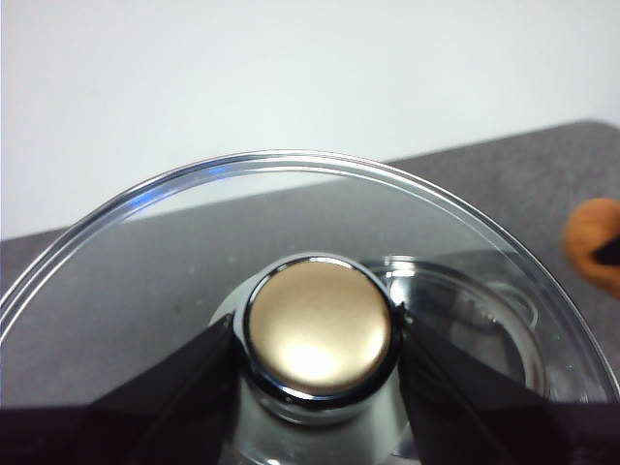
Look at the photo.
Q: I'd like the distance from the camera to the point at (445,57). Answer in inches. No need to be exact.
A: about 34in
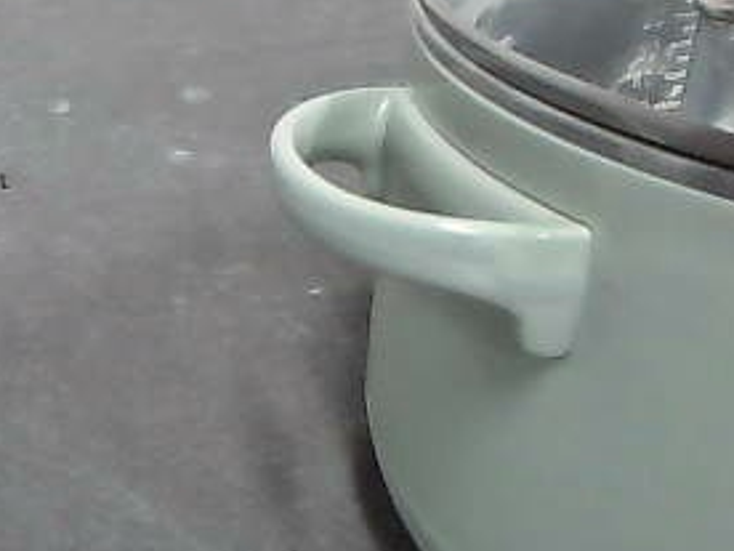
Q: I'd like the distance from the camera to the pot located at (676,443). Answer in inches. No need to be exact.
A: about 8in
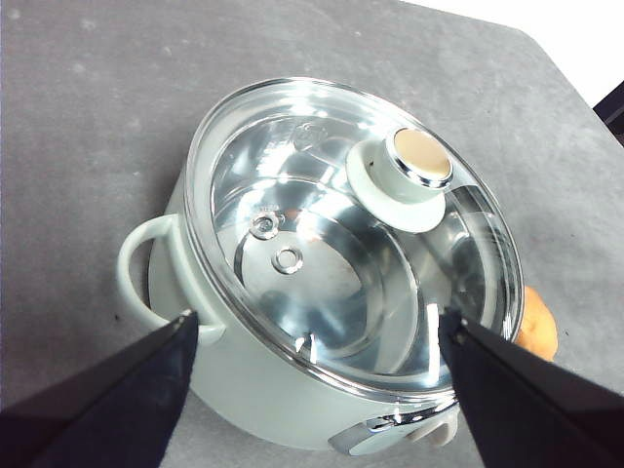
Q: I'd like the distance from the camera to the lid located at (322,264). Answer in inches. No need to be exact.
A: about 16in
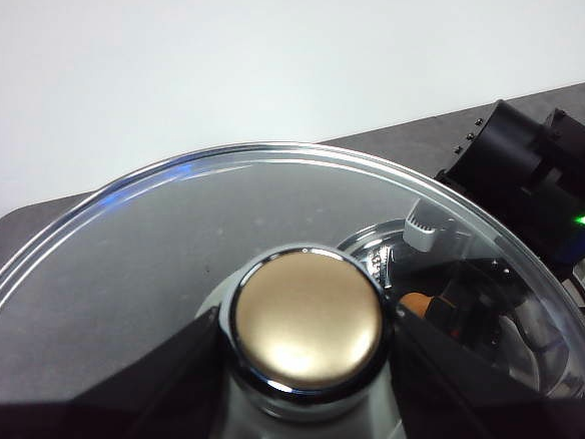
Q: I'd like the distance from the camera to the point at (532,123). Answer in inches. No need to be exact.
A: about 11in
